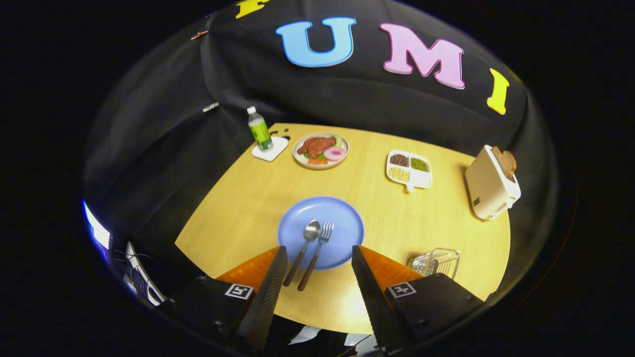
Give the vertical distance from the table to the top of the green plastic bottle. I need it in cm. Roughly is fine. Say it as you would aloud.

Twenty-two centimetres.

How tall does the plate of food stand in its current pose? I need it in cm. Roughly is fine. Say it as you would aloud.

Four centimetres.

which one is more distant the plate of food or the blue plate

The plate of food.

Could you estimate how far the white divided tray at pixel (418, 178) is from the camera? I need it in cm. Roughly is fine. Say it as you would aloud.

Forty-five centimetres.

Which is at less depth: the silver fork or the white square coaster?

The silver fork.

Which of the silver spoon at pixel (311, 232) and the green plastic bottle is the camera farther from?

The green plastic bottle.

